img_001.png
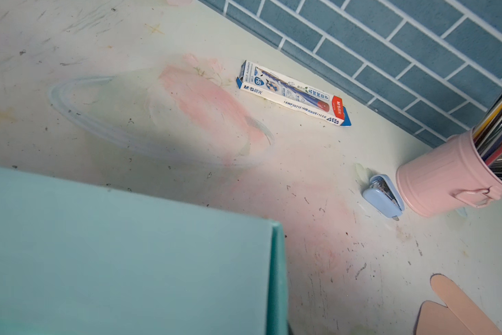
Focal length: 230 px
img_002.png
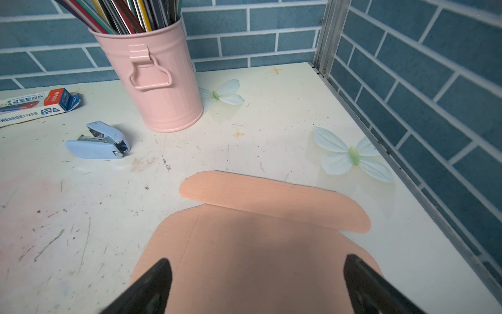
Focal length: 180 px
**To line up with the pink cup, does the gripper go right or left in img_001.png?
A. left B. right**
B

